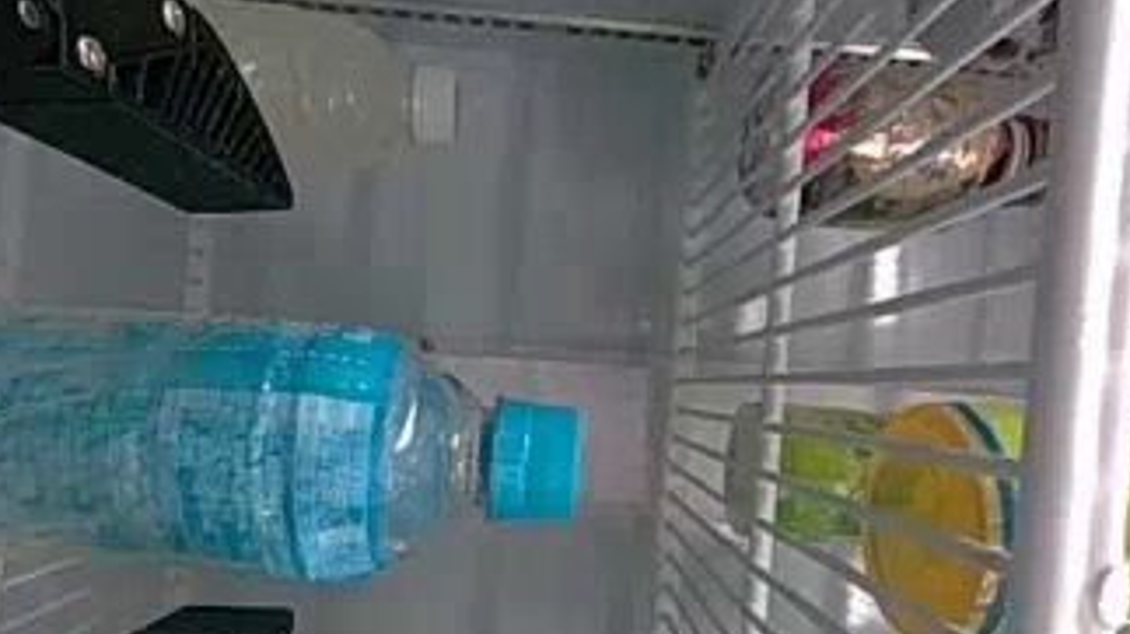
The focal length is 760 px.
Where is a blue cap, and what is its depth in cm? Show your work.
Pixel: (533, 464)
Edges: (535, 404), (535, 516)
Size in the image = 516 - 404 = 112 px
Real size: about 2.8 cm
Distance = focal length * real size / size in the image = 760 * 2.8 / 112 = 19.0 cm
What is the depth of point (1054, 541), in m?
0.115
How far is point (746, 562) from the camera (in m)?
0.285
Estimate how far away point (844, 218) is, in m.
0.324
